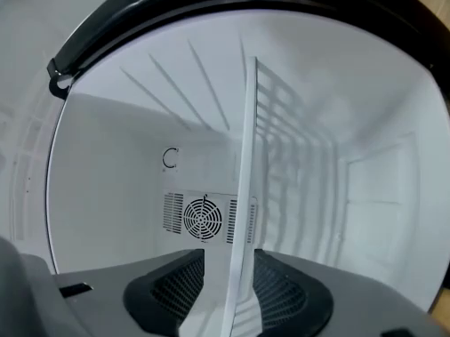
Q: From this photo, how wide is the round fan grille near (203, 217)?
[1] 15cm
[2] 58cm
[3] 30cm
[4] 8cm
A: [4]
